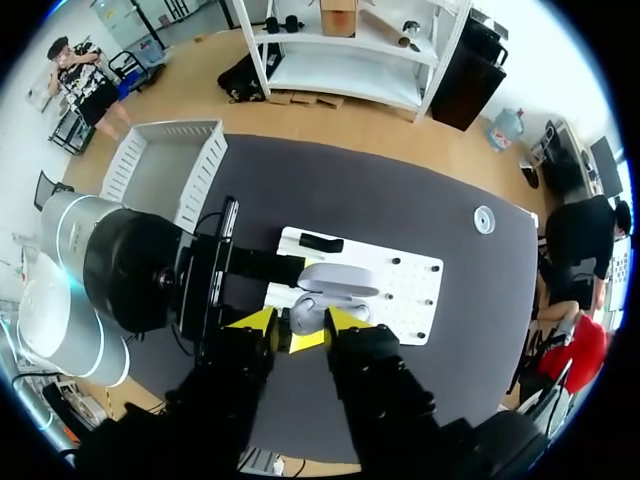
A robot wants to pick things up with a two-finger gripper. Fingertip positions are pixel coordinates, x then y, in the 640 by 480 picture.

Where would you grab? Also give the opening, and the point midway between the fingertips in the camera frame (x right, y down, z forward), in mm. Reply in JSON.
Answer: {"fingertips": [[295, 240], [346, 249]], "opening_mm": 84, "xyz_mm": [21, 19, 342]}

